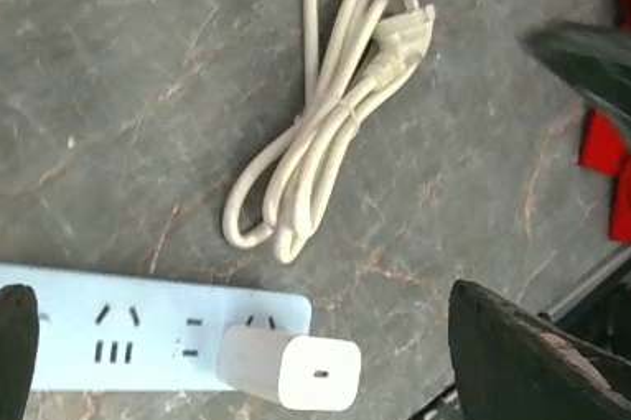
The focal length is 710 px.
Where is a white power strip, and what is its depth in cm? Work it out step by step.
Location: (127, 330)
Edges: (98, 389), (110, 276)
Size in pixels = √((110 - 98)² + (389 - 276)²) = 114 px
Physical size ≈ 4.3 cm
Depth = focal length × physical size / size in pixels = 710 × 4.3 / 114 = 26.8 cm
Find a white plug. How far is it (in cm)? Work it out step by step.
Location: (292, 368)
Edges: (217, 359), (358, 380)
Size in pixels = √((358 - 217)² + (380 - 359)²) = 143 px
Physical size ≈ 5.8 cm
Depth = focal length × physical size / size in pixels = 710 × 5.8 / 143 = 28.8 cm
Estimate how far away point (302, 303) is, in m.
0.33
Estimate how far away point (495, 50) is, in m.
0.47
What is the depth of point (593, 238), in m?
0.54
